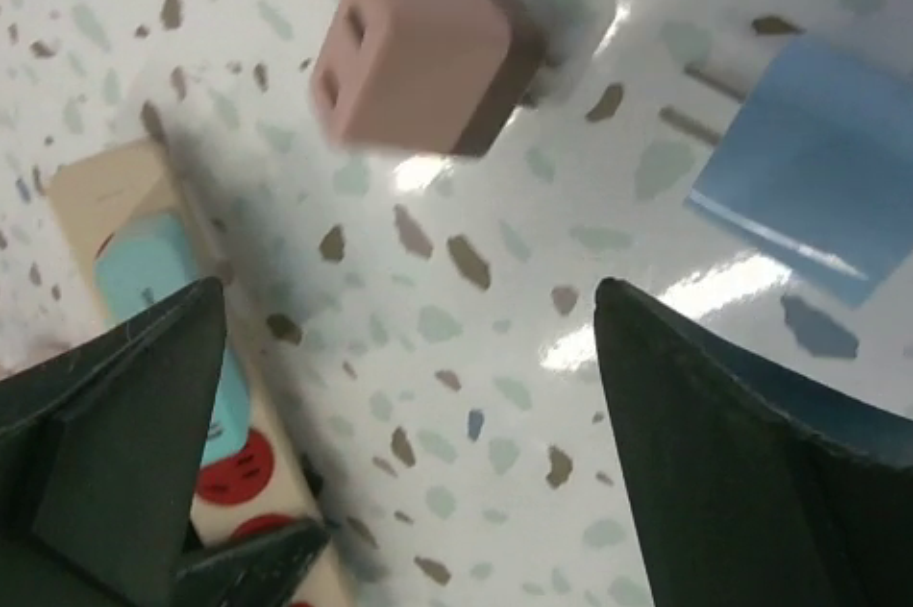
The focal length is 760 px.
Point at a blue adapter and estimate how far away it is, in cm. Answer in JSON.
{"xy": [831, 166], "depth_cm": 14.6}
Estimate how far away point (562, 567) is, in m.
0.286
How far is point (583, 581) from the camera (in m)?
0.281
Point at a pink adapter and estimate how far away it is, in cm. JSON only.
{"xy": [412, 64], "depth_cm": 16.8}
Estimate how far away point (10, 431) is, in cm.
7.5
